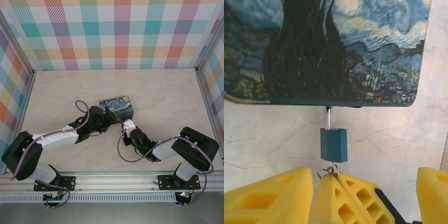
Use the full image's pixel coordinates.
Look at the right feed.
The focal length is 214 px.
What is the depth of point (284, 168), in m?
0.185
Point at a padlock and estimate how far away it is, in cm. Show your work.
Pixel: (334, 143)
Endpoints: (320, 139), (347, 139)
Size in the image = 347 - 320 = 27 px
Actual size ≈ 2.1 cm
Depth = focal length × actual size / size in the image = 214 × 2.1 / 27 = 16.6 cm
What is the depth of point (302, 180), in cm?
7.9
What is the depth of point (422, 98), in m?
0.419
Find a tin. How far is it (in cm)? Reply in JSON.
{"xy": [318, 32], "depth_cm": 10.0}
